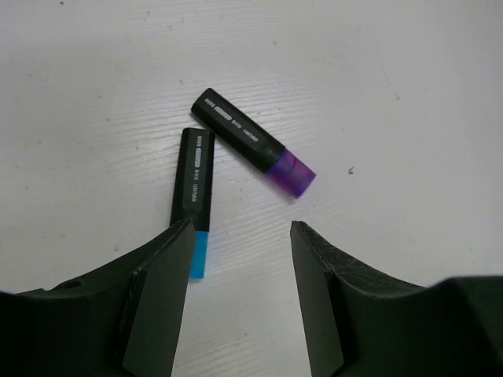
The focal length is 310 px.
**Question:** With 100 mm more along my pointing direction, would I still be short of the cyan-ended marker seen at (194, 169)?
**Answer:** no

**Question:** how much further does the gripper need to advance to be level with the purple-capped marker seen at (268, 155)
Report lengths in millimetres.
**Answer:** 82 mm from the fingertips.

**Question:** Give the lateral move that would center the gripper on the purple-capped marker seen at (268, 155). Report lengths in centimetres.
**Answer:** 1.7 cm to the right to line up with the purple-capped marker seen at (268, 155).

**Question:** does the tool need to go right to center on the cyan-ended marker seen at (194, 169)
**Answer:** no

